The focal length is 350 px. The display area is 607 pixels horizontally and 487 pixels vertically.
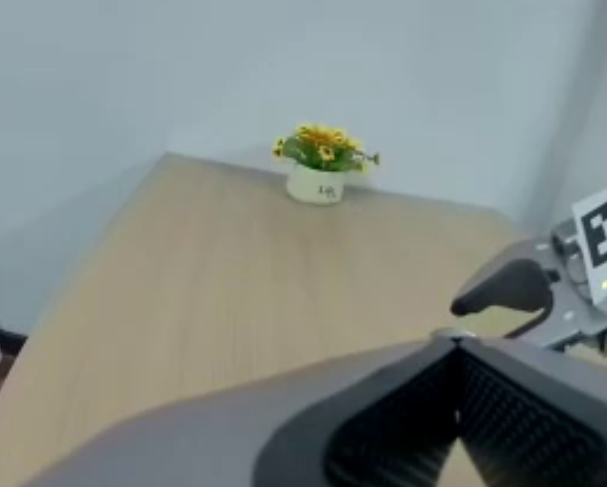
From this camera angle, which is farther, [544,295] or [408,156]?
[408,156]

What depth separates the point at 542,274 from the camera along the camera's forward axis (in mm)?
253

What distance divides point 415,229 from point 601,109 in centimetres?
76.7

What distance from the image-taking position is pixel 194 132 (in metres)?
0.859

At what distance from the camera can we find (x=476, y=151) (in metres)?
0.898

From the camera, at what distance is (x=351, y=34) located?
76.1 centimetres

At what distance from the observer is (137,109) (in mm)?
829

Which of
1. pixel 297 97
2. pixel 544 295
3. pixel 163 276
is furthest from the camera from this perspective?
pixel 297 97

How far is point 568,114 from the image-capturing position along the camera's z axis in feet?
2.766

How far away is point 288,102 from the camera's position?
834 mm

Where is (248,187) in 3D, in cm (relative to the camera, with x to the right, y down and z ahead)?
(-12.1, -11.9, 79.9)

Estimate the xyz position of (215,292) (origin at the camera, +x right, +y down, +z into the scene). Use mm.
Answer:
(-105, 59, 451)

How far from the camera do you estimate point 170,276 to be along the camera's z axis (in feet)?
1.498

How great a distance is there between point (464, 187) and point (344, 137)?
1.409 feet

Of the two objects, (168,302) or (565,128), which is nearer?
(168,302)

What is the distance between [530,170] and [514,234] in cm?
25.0

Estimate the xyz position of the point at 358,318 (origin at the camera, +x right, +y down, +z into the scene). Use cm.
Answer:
(6.7, 9.7, 46.0)

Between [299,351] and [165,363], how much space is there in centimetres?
13.1

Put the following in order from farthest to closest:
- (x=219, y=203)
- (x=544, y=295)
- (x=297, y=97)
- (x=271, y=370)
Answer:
(x=297, y=97), (x=219, y=203), (x=271, y=370), (x=544, y=295)

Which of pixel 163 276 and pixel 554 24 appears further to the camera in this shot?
pixel 554 24

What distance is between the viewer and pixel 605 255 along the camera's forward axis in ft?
0.614

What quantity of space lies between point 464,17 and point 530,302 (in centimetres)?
80.9

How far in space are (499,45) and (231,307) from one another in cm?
90.7
